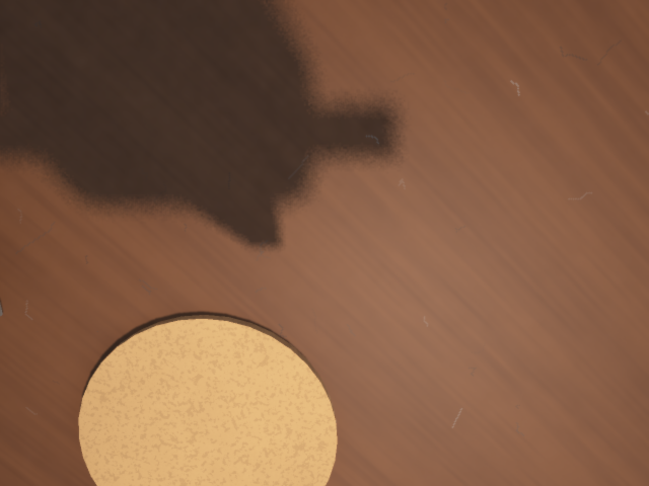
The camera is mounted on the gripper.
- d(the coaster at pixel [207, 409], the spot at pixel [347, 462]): 6.2 cm
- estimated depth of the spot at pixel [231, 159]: 18.6 cm
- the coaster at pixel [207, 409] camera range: 20.5 cm
